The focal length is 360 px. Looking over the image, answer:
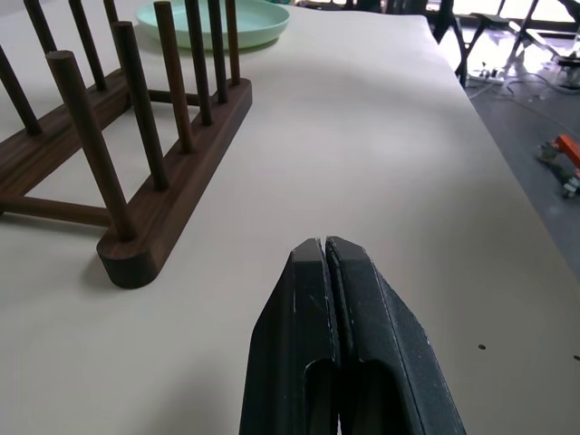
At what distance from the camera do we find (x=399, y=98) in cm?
34.6

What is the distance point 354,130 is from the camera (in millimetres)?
293

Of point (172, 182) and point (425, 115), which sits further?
point (425, 115)

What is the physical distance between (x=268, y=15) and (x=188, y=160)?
0.385m

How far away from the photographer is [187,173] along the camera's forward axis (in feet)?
0.690

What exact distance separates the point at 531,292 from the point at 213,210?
0.172 meters

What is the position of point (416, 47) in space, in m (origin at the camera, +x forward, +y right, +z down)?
(0.483, 0.172, -0.234)

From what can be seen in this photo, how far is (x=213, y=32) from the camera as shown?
248mm

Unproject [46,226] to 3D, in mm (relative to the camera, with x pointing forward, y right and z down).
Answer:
(194, -134, 4)

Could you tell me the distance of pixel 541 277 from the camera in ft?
0.590

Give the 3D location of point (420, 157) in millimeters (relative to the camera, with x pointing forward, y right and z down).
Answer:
(265, 96, -46)

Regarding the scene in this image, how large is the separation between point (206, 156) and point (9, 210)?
113 millimetres

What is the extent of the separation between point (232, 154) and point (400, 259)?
0.139 meters

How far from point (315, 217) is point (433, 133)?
0.151 m

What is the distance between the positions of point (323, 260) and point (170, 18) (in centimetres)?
16.3

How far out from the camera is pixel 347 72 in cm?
39.3

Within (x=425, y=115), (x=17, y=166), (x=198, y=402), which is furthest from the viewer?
(x=425, y=115)

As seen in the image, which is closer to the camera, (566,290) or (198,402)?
(198,402)

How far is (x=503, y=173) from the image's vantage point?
0.829ft

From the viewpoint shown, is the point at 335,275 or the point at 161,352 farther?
the point at 161,352

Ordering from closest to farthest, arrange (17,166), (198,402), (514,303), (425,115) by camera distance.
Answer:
(198,402) < (514,303) < (17,166) < (425,115)

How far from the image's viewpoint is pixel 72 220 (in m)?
0.191

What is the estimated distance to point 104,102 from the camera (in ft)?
0.915
